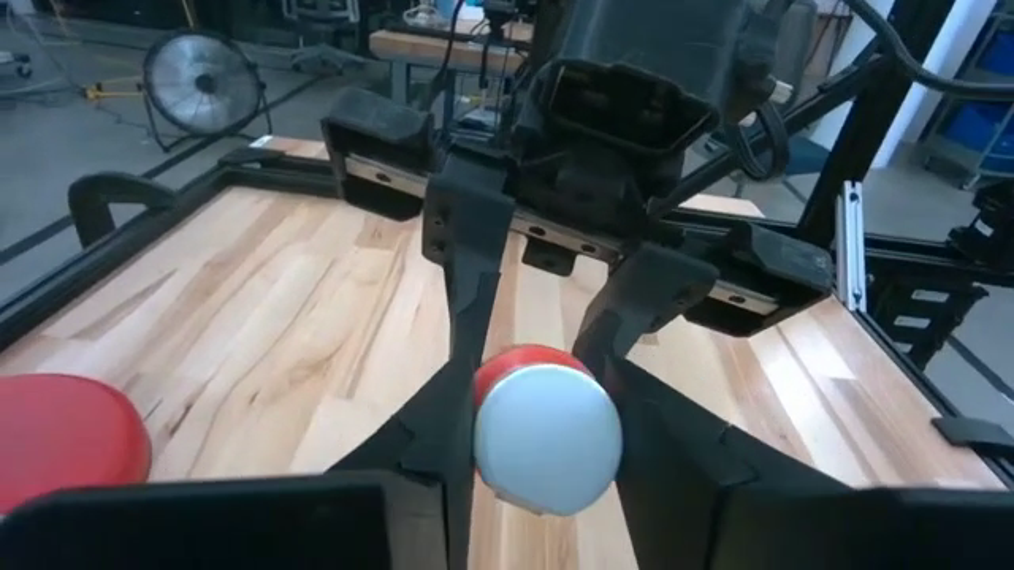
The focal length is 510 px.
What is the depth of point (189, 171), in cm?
260.1
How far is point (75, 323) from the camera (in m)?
0.391
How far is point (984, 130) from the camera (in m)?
3.695
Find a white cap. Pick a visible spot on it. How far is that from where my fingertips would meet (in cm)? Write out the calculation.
Where the fingertips would meet: at (557, 379), depth ≈ 11.0 cm
White cap: at (547, 418), depth ≈ 8.7 cm
Ahead = object depth - fingertip depth = 8.7 - 11.0 = -2.3 cm
Right of the fingertips ≈ -0.4 cm
Down from the fingertips ≈ 0.3 cm
Total distance = √(ahead² + right² + down²) = √((-2.3)² + (-0.4)² + 0.3²) = 2.4 cm
